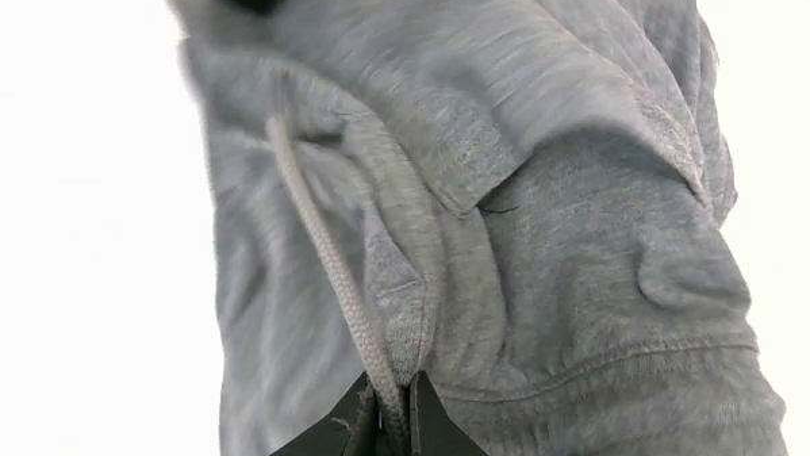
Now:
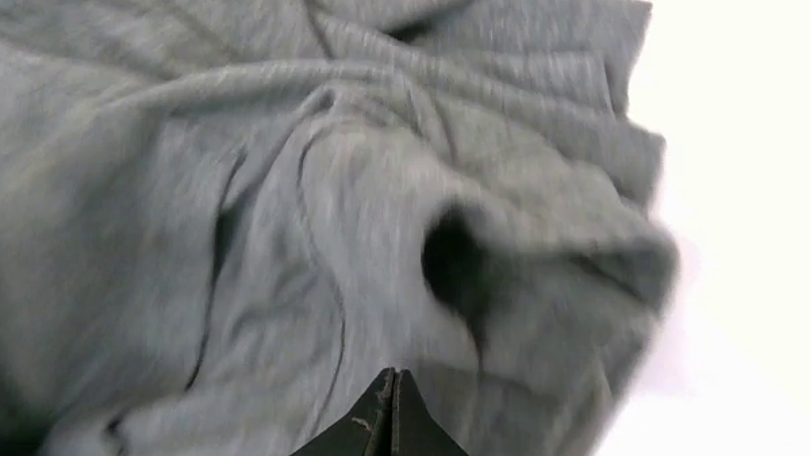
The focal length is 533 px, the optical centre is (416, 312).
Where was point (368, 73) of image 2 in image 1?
out of view
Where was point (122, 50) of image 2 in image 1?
out of view
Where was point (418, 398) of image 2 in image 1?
on the gripper
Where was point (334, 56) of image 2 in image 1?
out of view
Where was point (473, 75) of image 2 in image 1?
out of view
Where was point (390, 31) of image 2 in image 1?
out of view
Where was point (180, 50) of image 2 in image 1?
out of view
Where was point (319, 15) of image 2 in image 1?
out of view
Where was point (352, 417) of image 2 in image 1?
on the gripper
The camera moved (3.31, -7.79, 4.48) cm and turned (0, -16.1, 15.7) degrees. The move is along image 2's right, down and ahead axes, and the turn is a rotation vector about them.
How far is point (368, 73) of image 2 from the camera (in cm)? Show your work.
In image 1: out of view, so can't triangulate
Estimated depth ≈ 16.0 cm
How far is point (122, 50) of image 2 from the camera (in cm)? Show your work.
In image 1: out of view, so can't triangulate
Estimated depth ≈ 17.1 cm
